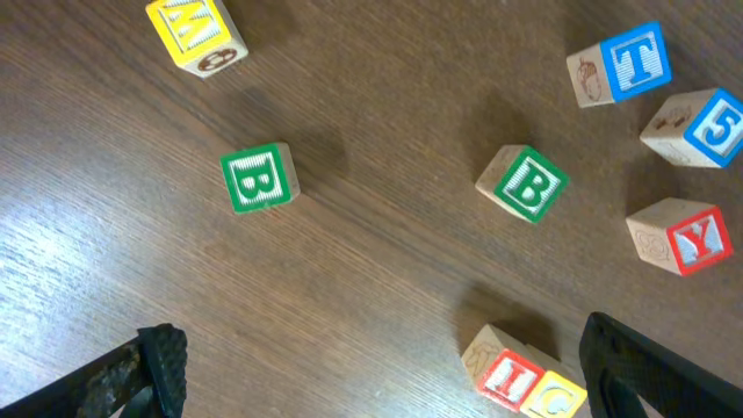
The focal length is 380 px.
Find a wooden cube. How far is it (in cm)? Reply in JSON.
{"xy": [692, 134], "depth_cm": 19.1}
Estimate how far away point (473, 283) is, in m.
0.233
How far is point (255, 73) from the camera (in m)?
0.208
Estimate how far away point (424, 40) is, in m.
0.208
